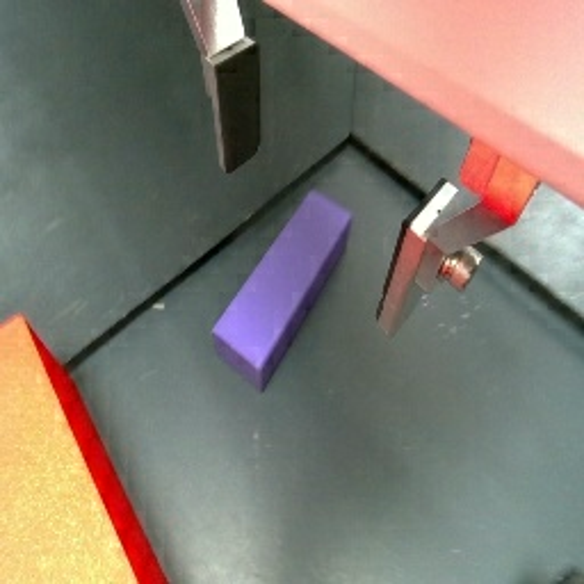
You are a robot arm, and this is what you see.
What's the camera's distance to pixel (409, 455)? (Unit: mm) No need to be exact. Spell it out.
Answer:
One hundred eighty millimetres
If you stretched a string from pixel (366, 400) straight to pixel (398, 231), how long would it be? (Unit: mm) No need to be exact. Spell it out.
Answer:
One hundred one millimetres
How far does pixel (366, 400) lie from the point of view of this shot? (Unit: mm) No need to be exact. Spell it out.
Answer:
One hundred ninety-three millimetres
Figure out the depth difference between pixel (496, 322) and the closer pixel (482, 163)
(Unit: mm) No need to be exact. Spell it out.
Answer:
One hundred thirty-three millimetres
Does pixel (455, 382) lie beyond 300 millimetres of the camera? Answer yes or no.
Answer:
No
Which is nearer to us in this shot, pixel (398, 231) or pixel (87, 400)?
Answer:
Pixel (87, 400)
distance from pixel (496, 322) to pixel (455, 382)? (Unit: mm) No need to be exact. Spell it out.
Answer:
Forty-six millimetres
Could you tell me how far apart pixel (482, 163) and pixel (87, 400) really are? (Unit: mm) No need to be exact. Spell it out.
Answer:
One hundred ninety-six millimetres
